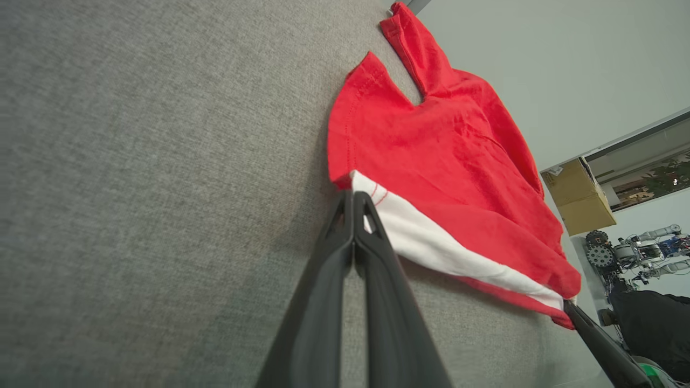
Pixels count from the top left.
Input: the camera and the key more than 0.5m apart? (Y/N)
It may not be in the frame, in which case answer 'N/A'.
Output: N/A
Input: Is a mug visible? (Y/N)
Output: N
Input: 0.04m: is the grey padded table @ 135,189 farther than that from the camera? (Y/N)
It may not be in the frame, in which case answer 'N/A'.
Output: Y
